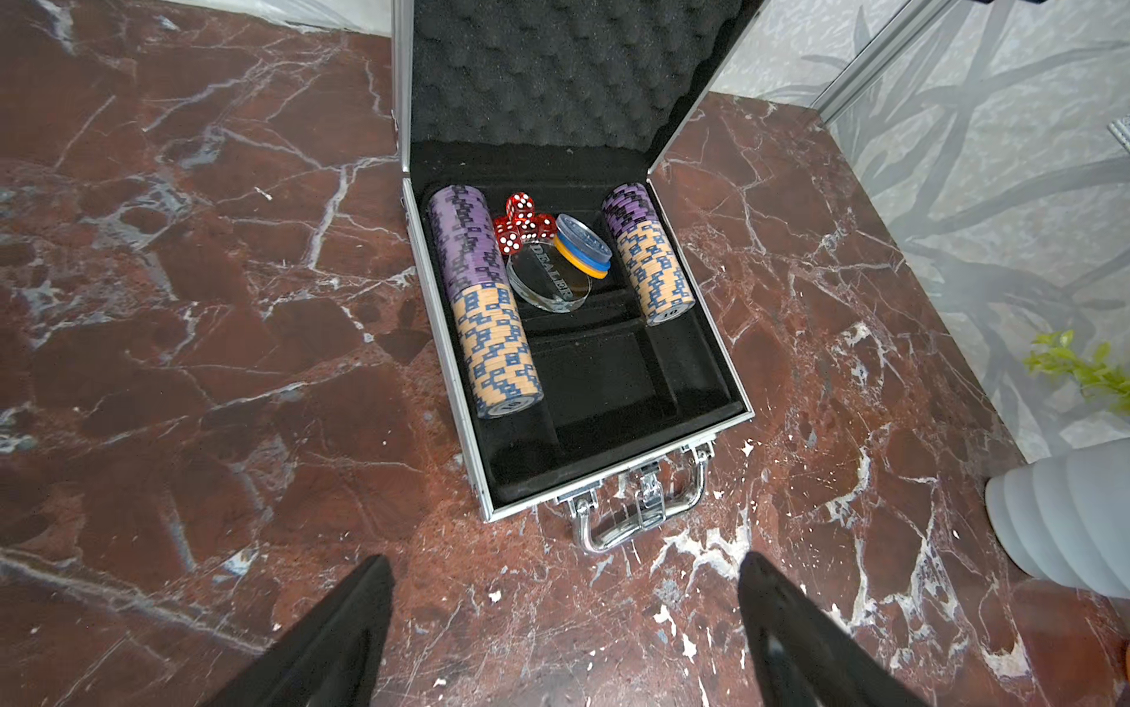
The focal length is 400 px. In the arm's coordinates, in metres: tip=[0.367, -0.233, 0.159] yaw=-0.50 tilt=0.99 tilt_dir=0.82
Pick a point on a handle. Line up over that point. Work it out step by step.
Handle: pixel (648, 524)
Going straight down, the gripper lands at: (466, 570)
Offset right in the image ~ 0.110 m
Offset up in the image ~ 0.024 m
Image right, in the arm's axes = (cos(yaw), sin(yaw)) = (cos(-0.50), sin(-0.50)) = (0.878, -0.479)
Image up, in the arm's axes = (-sin(yaw), cos(yaw)) = (0.479, 0.878)
Move = offset right * image right + offset up * image up = 0.110 * (0.878, -0.479) + 0.024 * (0.479, 0.878) = (0.108, -0.032) m
New position = tip + move = (0.367, -0.233) + (0.108, -0.032) = (0.475, -0.265) m
Distance to move = sqrt(0.108**2 + (-0.032)**2) = 0.113 m
Lined up before moving (within 0.02 m)? 0.113 >= 0.02, so no
